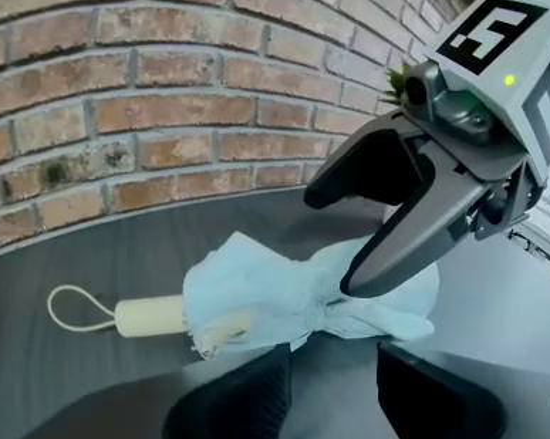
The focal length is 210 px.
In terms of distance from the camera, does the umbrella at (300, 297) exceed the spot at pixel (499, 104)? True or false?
True
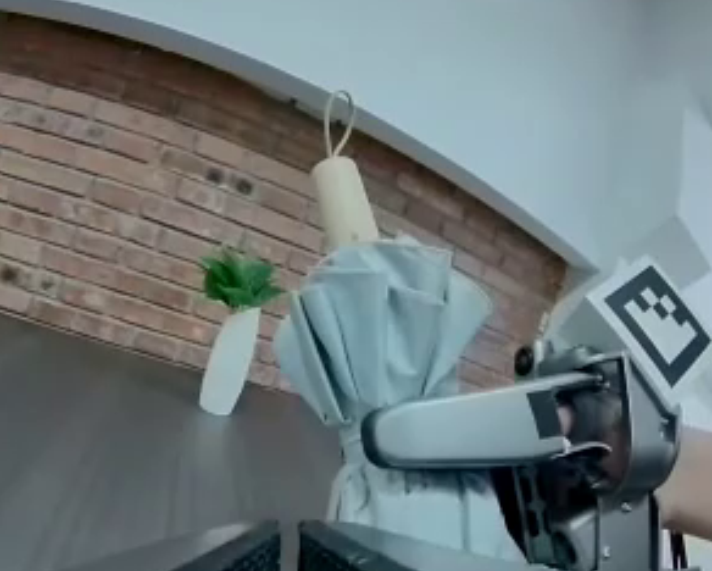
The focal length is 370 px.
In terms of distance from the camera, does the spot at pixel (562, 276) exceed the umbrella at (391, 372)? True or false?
True
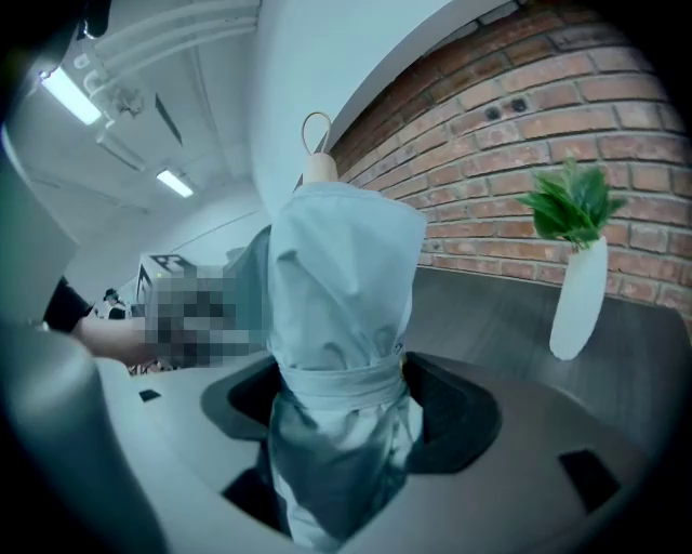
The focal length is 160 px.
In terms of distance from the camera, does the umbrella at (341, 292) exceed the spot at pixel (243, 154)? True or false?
False
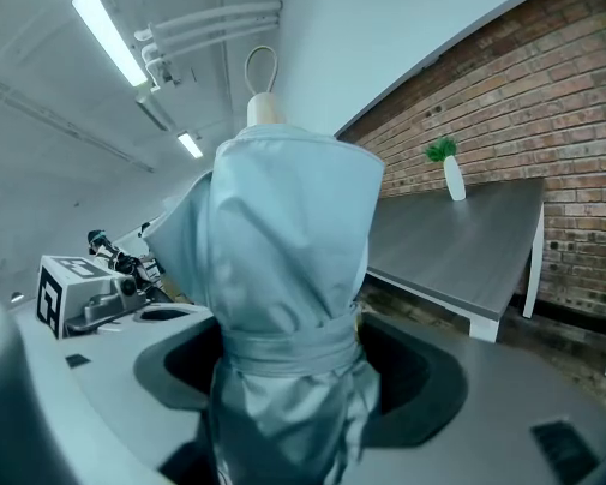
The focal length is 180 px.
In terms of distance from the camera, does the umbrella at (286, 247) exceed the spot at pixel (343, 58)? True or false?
False
